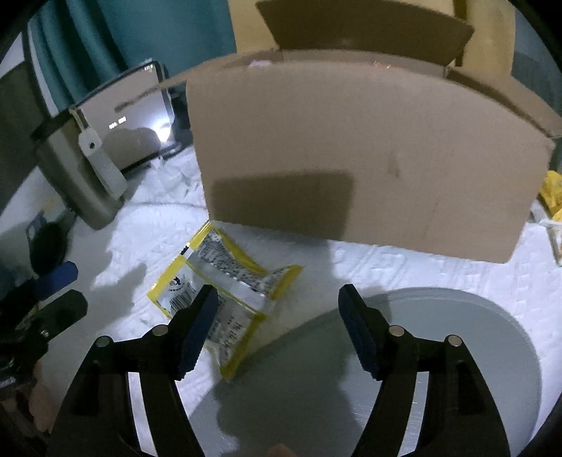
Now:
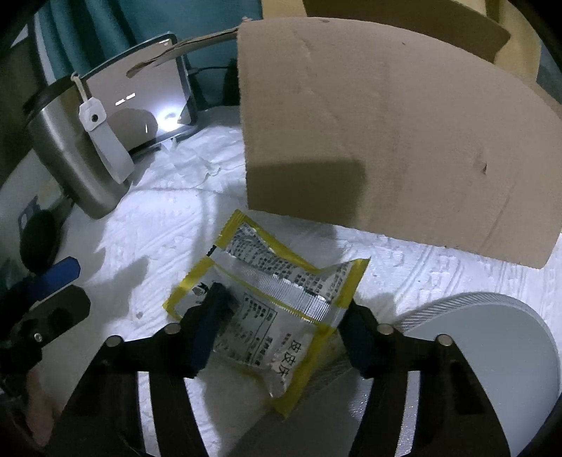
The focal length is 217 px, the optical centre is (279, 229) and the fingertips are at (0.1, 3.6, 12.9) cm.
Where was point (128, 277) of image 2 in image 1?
[125, 276]
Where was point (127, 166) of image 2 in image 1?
[121, 184]
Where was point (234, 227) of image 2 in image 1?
[204, 234]
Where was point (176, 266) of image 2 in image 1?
[161, 266]
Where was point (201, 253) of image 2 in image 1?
[177, 253]
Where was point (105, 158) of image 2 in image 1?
[102, 178]
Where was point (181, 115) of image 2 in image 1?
[169, 134]
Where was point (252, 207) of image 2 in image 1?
[214, 218]
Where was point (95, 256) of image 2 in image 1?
[97, 260]
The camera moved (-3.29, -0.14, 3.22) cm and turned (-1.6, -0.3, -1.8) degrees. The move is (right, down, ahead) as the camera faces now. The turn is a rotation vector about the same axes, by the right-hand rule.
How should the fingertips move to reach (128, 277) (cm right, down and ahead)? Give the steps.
Same point in image 1: (125, 276)
Lens distortion: too large to triangulate
Depth ≈ 14.0 cm
Right of the camera ≈ -12.0 cm
Down from the camera ≈ 3.8 cm
From the fingertips = (right, down, depth) - fingertips = (-12.0, 3.8, 14.0) - (0.1, 3.6, 12.9) = (-12.1, 0.2, 1.1) cm
Between the fingers? no
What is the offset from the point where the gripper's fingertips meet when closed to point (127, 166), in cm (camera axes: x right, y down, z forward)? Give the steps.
Same point in image 1: (121, 184)
Lens distortion: too large to triangulate
Depth ≈ 18.0 cm
Right of the camera ≈ -15.9 cm
Down from the camera ≈ -6.7 cm
From the fingertips = (right, down, depth) - fingertips = (-15.9, -6.7, 18.0) - (0.1, 3.6, 12.9) = (-16.0, -10.3, 5.1) cm
Between the fingers? no
